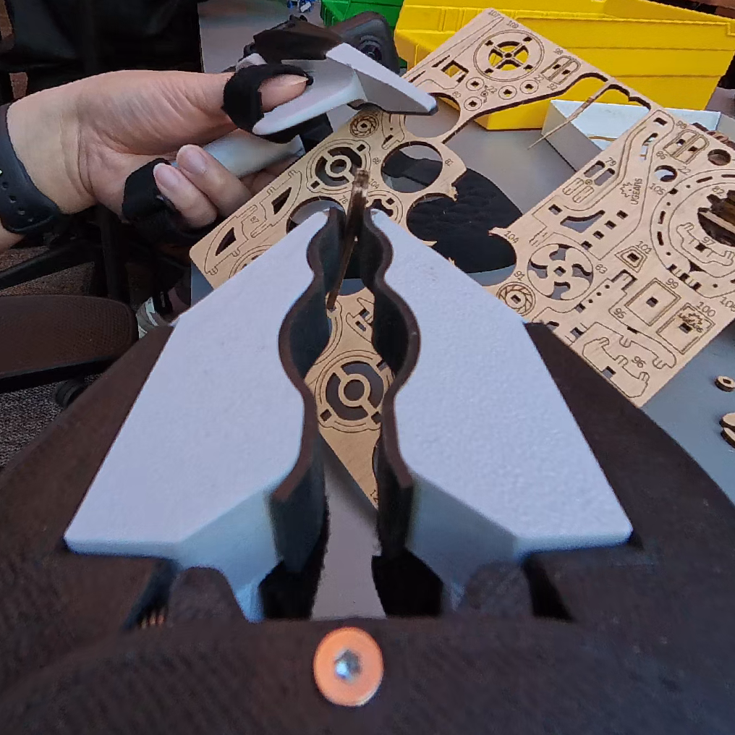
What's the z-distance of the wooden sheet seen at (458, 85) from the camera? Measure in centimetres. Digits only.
23.9
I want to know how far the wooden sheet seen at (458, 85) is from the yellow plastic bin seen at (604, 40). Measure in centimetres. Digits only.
34.0
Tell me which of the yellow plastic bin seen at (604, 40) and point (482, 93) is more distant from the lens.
yellow plastic bin seen at (604, 40)
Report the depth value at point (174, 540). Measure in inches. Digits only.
2.7
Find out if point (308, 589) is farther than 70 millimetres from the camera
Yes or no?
yes
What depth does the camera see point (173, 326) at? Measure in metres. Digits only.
0.095
